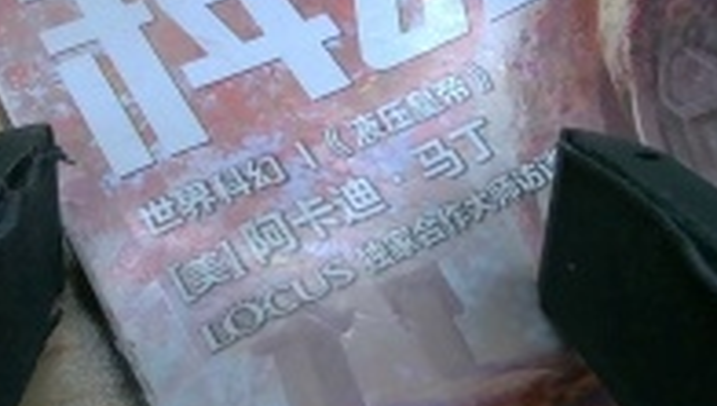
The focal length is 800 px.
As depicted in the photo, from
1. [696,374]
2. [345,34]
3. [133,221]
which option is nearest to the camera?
[696,374]

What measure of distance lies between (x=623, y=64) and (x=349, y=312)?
6.0 centimetres

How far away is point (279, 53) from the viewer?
11.4 centimetres

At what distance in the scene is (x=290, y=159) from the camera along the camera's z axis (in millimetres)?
102

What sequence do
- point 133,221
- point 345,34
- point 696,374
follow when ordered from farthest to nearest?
1. point 345,34
2. point 133,221
3. point 696,374

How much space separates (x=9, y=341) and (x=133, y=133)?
0.123ft

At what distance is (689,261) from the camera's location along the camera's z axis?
0.248ft

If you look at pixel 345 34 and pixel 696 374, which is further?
pixel 345 34

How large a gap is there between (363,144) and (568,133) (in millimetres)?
25

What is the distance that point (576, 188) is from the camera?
92mm

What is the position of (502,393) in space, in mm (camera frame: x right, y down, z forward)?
(15, 21, 93)

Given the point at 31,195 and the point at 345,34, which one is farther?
the point at 345,34

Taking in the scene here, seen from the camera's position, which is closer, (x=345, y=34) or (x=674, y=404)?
(x=674, y=404)

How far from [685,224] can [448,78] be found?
0.049 m

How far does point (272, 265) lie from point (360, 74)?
0.030 metres

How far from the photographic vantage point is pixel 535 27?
0.129m

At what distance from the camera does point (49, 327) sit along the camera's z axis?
0.094 meters

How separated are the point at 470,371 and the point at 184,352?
0.113 feet

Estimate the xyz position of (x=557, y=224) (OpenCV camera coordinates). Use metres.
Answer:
(0.022, 0.002, 0.096)

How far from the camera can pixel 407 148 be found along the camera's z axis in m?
0.107

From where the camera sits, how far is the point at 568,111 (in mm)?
119

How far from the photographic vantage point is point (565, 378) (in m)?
0.095

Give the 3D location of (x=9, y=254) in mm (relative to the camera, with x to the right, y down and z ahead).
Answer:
(-34, 5, 73)
